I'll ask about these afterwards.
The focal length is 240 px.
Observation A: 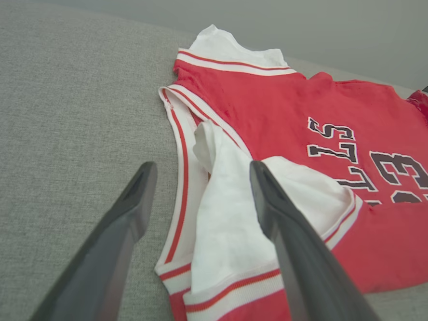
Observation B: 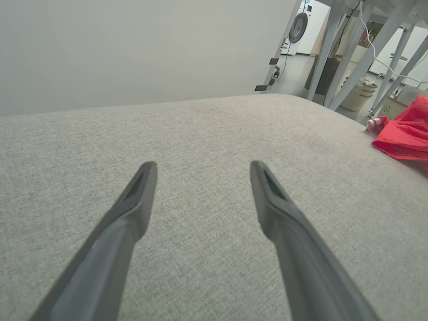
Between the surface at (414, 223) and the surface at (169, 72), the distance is 521 mm.
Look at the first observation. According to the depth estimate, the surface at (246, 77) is 271 mm from the camera.
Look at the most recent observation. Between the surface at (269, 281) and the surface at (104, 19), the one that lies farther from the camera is the surface at (104, 19).
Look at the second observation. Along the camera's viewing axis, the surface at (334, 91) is 1134 mm out.
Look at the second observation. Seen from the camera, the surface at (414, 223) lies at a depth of 242 mm.
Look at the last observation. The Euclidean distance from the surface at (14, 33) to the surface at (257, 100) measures 433 mm.
